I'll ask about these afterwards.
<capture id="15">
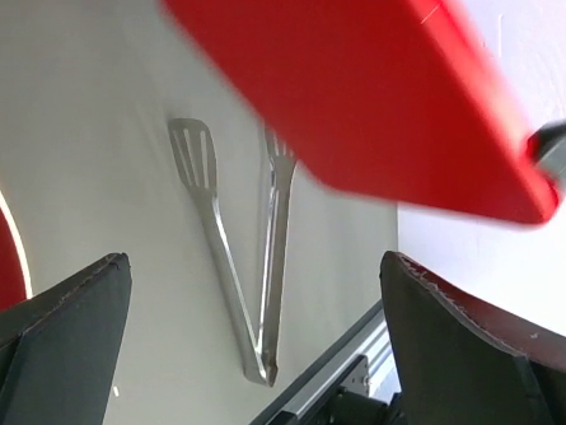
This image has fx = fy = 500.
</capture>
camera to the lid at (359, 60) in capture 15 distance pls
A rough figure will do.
21cm
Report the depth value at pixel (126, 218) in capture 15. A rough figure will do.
34cm
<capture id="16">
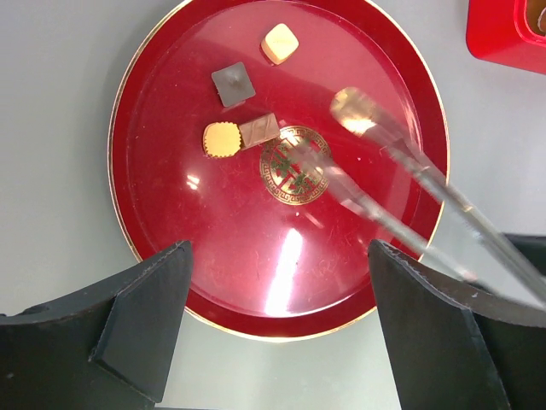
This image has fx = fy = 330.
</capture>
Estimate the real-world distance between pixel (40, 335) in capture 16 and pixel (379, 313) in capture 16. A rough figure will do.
11cm
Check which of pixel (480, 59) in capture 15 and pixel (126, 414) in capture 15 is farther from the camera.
pixel (126, 414) in capture 15
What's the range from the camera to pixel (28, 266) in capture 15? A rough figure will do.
28cm
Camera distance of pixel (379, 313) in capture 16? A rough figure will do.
13cm
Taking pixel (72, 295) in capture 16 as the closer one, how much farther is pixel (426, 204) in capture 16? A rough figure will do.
25cm
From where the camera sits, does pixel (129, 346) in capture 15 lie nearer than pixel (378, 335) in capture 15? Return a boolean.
true
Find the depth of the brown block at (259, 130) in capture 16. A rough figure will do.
27cm
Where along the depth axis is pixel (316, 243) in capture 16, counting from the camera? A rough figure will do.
31cm
